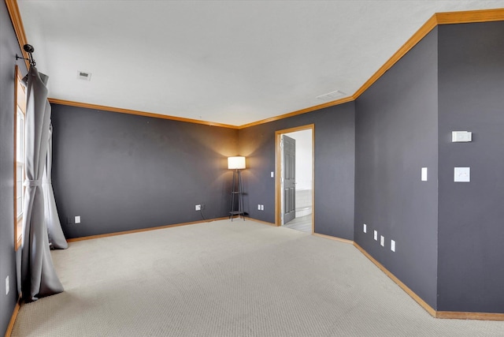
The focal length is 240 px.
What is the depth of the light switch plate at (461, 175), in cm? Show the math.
Edges: (453, 174), (470, 174)
True size ≈ 13.3 cm
Apparent size = 470 - 453 = 17 px
Distance = focal length · true size / apparent size = 240 · 13.3 / 17 = 187.8 cm
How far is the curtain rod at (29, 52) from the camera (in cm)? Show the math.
Edges: (30, 44), (30, 65)
True size ≈ 18.3 cm
Apparent size = 65 - 44 = 21 px
Distance = focal length · true size / apparent size = 240 · 18.3 / 21 = 209.1 cm
